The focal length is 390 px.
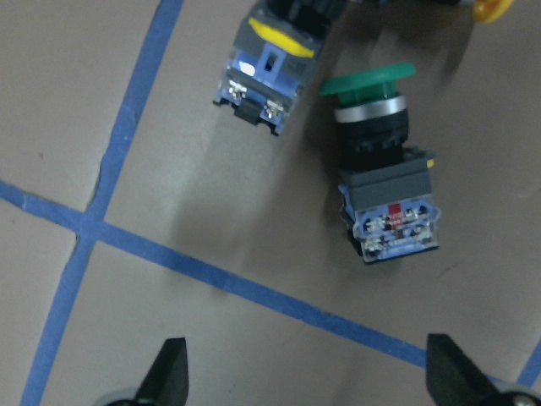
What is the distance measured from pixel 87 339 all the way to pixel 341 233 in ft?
0.462

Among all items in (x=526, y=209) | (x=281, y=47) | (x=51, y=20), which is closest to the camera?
(x=281, y=47)

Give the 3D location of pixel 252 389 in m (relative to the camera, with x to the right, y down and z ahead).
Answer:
(-0.012, 0.100, 0.209)

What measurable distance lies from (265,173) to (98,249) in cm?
9.0

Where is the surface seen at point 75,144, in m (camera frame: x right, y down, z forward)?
(-0.092, -0.027, 0.181)

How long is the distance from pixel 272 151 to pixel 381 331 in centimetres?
10.9

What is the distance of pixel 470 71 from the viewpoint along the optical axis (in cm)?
18.0

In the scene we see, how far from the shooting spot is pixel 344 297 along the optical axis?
0.200 m

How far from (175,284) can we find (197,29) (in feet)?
0.397

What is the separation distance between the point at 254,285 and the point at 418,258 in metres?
0.084

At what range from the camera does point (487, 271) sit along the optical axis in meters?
0.199

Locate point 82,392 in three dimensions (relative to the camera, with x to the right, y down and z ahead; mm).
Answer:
(-102, 101, 207)

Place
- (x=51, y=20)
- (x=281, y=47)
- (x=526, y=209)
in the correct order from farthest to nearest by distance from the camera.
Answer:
(x=526, y=209), (x=51, y=20), (x=281, y=47)

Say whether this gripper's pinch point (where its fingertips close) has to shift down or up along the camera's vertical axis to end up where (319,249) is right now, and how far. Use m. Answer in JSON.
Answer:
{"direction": "up", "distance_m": 0.035}

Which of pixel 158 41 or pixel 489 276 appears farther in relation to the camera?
pixel 489 276

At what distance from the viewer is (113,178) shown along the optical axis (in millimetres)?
185

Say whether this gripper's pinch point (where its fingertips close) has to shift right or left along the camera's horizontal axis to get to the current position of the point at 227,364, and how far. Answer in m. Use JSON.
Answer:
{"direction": "left", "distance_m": 0.036}

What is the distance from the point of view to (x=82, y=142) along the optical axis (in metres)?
0.181

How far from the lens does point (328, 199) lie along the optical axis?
0.190m

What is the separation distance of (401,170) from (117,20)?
0.138m

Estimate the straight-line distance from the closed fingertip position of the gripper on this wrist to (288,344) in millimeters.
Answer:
47

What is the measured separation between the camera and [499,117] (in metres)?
0.184

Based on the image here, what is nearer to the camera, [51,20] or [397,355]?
[51,20]

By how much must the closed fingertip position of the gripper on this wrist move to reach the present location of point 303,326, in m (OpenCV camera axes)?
(0.003, 0.006, 0.042)

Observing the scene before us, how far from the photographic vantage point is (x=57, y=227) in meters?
0.189

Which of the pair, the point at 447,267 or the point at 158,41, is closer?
the point at 158,41

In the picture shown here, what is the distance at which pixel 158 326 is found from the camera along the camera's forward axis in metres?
0.200
